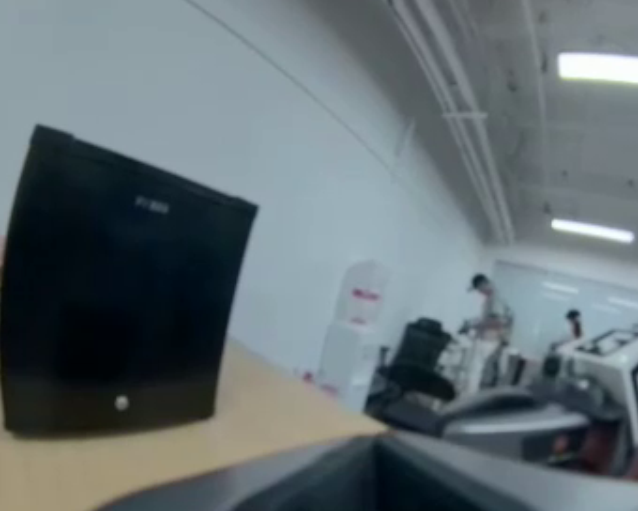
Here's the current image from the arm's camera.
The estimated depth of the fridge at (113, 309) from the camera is 0.4 m.
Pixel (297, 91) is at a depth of 1.5 m.
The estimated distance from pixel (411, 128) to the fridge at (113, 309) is 2.6 m.
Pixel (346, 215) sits 2.0 m from the camera.
